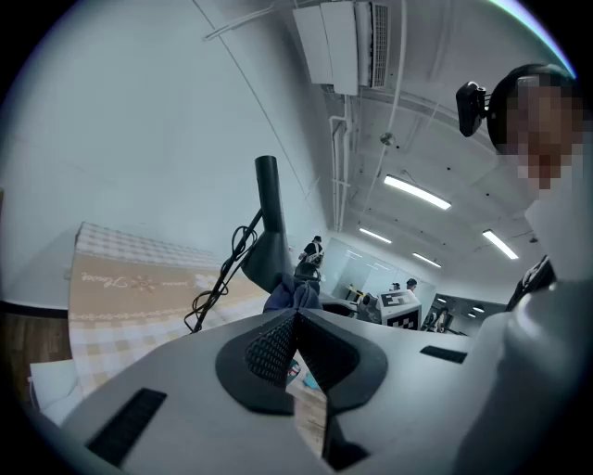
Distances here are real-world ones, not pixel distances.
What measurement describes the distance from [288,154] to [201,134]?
3.841 feet

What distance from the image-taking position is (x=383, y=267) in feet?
15.499

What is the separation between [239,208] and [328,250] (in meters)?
4.607

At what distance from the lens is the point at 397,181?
6.114 ft

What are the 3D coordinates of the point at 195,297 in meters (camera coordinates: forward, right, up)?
(0.496, -0.428, -0.250)

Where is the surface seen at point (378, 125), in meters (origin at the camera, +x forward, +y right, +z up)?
(1.830, 1.436, 1.960)

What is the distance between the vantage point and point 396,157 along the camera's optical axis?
7.279 feet

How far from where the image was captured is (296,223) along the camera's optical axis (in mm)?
2811

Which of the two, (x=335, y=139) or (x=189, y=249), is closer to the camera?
(x=189, y=249)

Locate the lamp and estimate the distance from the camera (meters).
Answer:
(269, 224), 0.271 meters

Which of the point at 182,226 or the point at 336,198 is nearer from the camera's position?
the point at 182,226

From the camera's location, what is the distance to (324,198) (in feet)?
12.514

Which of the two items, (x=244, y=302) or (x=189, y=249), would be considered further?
(x=189, y=249)

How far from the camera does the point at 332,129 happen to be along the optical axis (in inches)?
62.86

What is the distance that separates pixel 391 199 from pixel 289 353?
4554 mm

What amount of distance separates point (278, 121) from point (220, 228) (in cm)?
130.8

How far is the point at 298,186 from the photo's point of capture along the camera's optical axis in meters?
2.294

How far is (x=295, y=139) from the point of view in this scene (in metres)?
1.657
